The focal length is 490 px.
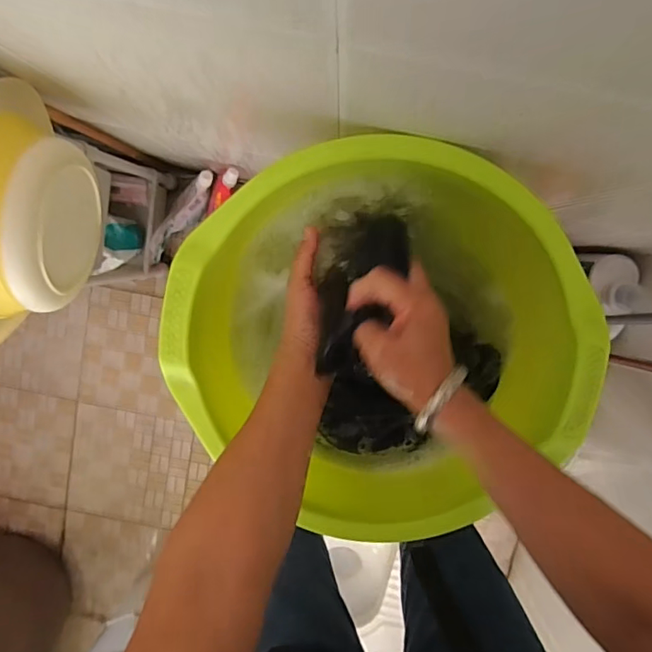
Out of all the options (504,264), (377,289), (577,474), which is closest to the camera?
(377,289)

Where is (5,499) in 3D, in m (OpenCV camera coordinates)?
(-0.867, 0.471, 1.341)

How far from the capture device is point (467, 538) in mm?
743

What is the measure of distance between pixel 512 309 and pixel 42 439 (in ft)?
4.162

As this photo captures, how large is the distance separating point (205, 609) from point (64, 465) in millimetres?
1209

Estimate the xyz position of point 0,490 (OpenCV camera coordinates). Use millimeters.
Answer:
(-884, 447, 1343)

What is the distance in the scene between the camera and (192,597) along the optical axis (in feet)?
1.071

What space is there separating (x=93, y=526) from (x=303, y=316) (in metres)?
1.152

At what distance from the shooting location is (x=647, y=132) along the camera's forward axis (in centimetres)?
86.3

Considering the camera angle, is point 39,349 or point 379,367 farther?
point 39,349

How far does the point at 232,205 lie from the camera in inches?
18.42

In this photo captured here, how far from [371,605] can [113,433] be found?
2.904ft

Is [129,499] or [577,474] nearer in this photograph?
[577,474]

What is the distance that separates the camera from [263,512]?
0.385 meters

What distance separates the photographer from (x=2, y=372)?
127.1 cm

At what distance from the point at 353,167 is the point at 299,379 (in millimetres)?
228

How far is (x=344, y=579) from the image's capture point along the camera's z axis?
1.498 m

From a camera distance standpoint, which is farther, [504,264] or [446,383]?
[504,264]

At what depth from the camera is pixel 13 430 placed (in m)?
1.330

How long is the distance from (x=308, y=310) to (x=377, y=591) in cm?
125.2

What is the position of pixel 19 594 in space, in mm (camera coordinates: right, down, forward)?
(-709, 623, 1147)

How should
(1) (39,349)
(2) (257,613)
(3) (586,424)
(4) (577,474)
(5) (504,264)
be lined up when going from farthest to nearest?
(1) (39,349)
(4) (577,474)
(5) (504,264)
(3) (586,424)
(2) (257,613)

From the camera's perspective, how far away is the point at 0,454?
4.386 feet
